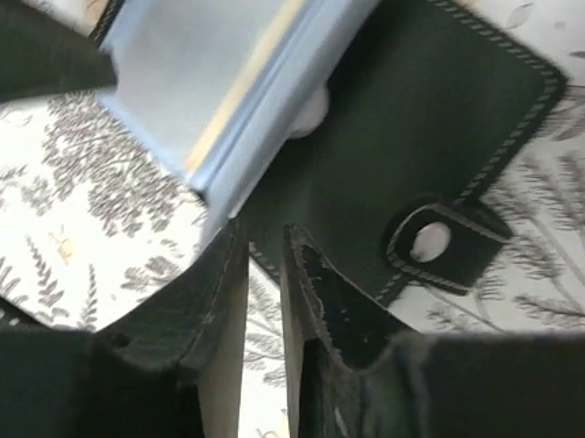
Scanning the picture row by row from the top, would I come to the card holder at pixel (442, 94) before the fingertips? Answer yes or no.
Yes.
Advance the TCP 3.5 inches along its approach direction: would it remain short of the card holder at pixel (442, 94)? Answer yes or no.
no
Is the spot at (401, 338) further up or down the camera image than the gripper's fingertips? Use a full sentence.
The spot at (401, 338) is further down in the camera image.
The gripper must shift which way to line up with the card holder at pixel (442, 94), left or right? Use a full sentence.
Relative to the gripper, the card holder at pixel (442, 94) is on the right.
